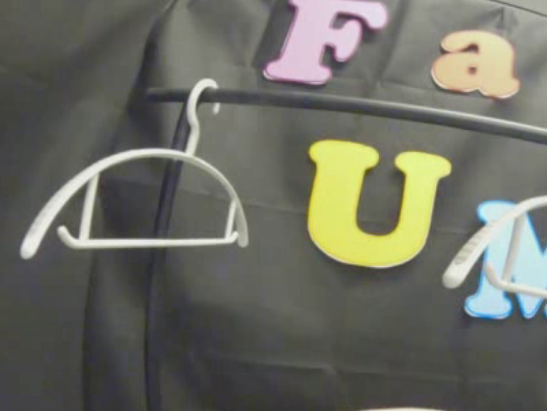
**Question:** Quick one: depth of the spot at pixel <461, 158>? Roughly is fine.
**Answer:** 94 cm.

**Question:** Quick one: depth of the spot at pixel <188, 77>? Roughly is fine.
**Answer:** 109 cm.

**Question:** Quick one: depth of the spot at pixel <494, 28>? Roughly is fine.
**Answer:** 97 cm.

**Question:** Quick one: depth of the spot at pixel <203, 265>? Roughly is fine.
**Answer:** 93 cm.

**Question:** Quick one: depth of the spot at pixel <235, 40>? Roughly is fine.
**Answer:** 110 cm.

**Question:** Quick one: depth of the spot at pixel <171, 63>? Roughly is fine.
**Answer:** 110 cm.

